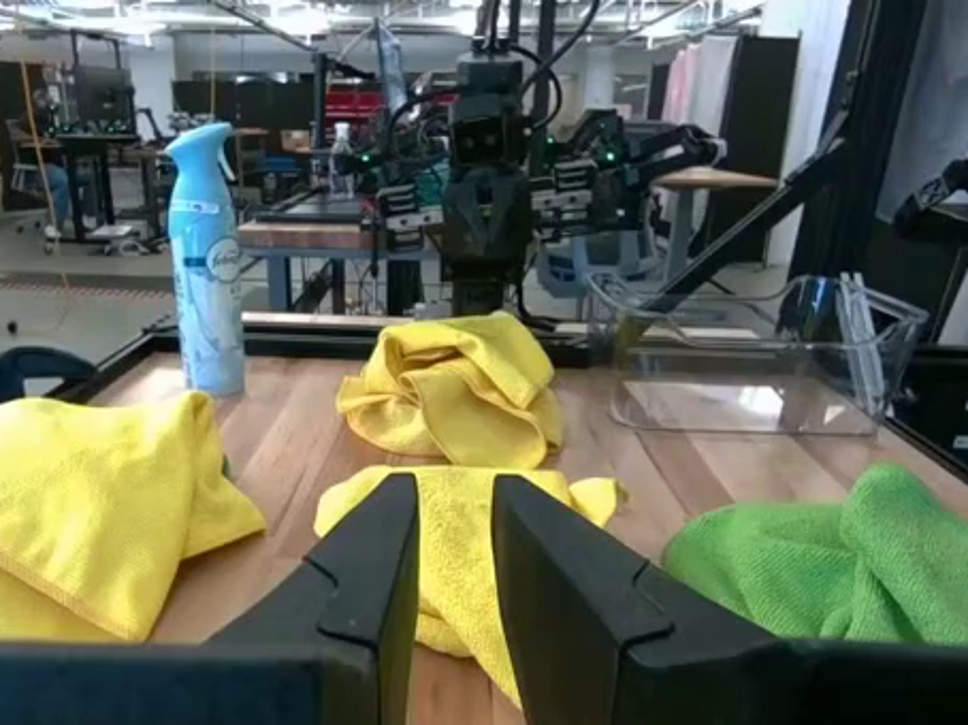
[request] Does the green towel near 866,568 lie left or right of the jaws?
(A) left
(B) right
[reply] B
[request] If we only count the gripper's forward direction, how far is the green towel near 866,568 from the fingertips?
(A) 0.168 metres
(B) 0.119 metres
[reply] A
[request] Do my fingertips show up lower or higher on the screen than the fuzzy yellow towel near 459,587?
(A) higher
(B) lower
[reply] A
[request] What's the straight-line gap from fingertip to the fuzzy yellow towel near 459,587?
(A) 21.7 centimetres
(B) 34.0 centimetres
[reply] A
